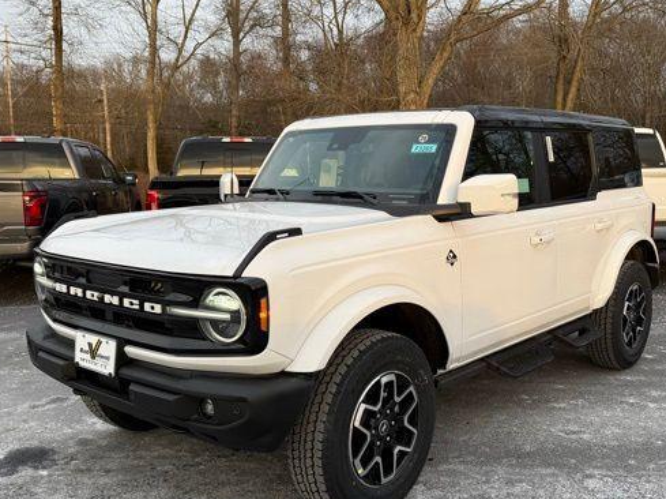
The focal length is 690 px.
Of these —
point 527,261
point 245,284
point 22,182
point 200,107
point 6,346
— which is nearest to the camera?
point 245,284

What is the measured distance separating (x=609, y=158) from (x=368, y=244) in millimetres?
2899

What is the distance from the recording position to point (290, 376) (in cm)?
271

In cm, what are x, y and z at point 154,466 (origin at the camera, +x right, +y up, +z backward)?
(-94, -115, -366)

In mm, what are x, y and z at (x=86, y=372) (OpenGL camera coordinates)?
(-1127, -565, -3189)

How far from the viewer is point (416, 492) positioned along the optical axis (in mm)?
3310

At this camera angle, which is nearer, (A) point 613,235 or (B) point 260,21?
(A) point 613,235

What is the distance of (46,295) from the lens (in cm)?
348

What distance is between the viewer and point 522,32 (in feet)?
67.8

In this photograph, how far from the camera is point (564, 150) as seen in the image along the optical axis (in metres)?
4.62

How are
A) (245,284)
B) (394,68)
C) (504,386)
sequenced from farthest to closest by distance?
(394,68) → (504,386) → (245,284)

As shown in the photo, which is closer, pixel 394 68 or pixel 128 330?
pixel 128 330

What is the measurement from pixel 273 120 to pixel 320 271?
2259 cm

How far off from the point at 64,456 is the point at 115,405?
40.8 inches

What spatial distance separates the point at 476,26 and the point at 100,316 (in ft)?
42.9

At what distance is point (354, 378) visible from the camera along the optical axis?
9.37 feet

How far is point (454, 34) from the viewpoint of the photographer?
13738mm

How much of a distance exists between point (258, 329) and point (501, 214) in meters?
1.83

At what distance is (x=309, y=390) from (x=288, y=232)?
2.07ft

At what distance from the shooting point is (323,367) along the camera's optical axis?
9.03 ft

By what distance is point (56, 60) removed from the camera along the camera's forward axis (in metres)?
19.1

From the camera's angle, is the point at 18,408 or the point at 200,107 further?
the point at 200,107

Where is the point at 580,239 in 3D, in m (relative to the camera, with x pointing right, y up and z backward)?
(1.64, 0.07, -4.58)
